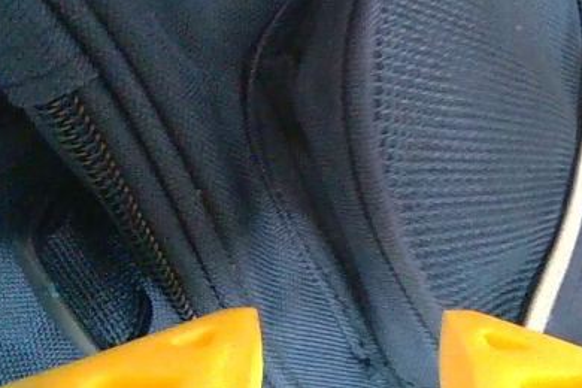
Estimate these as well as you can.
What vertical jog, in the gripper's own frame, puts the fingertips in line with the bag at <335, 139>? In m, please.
up 0.021 m
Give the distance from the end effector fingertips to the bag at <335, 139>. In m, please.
0.035 m
